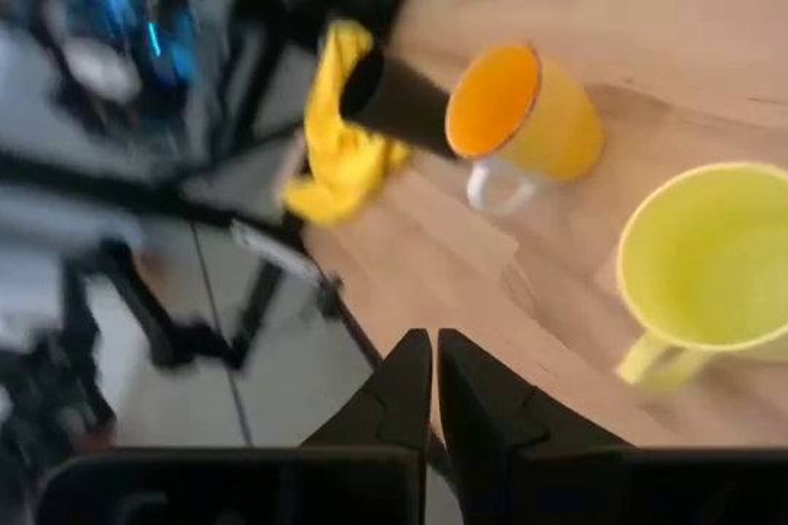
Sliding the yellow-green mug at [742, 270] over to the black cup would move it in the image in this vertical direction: up.
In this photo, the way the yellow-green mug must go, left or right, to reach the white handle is left.
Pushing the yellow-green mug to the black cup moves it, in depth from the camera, farther
